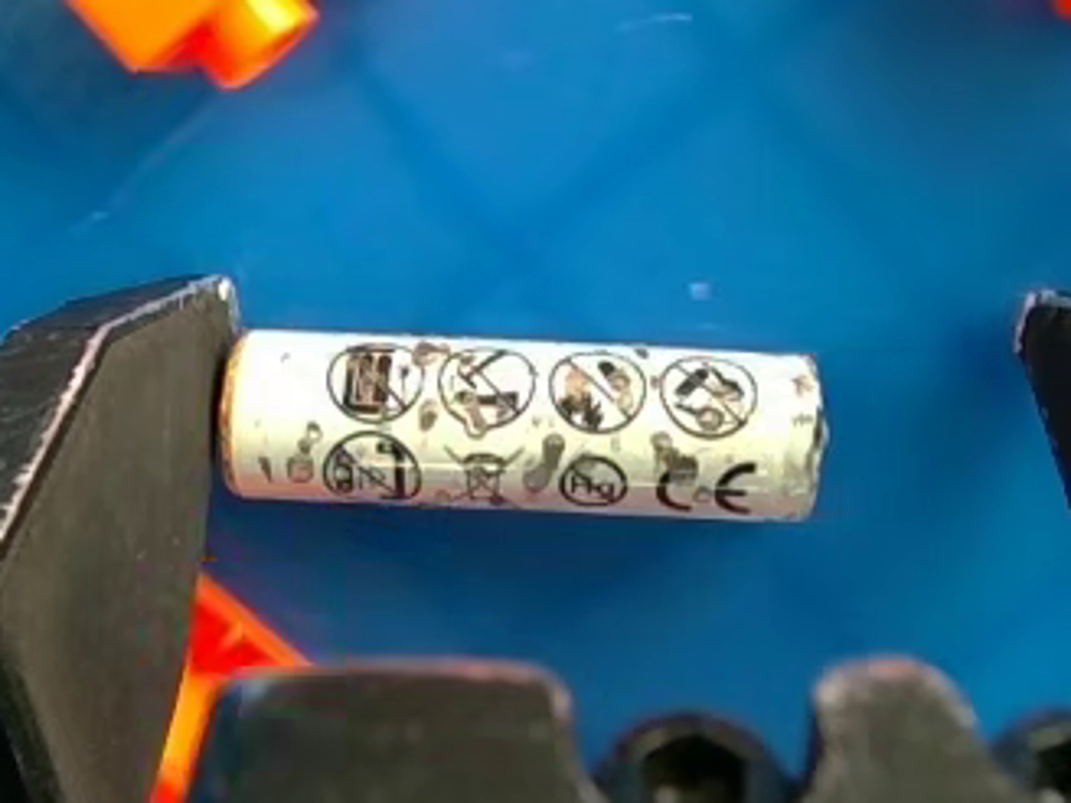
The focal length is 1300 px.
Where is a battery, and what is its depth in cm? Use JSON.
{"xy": [334, 416], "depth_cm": 9.9}
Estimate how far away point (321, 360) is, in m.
0.101
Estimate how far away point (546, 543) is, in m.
0.114
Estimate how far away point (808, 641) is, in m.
0.114
